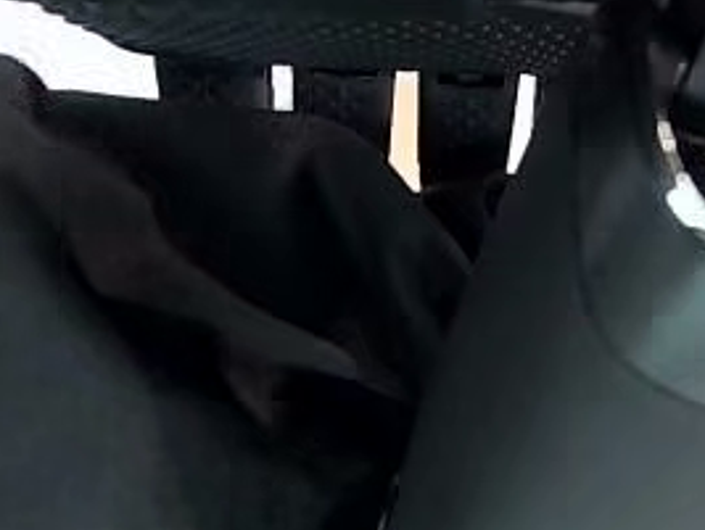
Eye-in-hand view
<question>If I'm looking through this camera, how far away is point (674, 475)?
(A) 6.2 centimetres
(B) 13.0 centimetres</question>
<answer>(A) 6.2 centimetres</answer>
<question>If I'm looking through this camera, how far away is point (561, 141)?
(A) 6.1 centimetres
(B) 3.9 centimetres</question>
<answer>(A) 6.1 centimetres</answer>
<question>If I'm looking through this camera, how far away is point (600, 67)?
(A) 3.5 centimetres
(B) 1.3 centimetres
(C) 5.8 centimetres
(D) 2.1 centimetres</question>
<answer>(C) 5.8 centimetres</answer>
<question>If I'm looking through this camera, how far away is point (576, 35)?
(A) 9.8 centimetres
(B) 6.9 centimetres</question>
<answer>(B) 6.9 centimetres</answer>
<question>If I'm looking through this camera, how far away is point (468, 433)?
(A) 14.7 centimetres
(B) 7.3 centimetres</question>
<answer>(B) 7.3 centimetres</answer>
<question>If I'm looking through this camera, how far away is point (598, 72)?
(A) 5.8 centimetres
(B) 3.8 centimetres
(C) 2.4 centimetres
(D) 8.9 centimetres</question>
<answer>(A) 5.8 centimetres</answer>
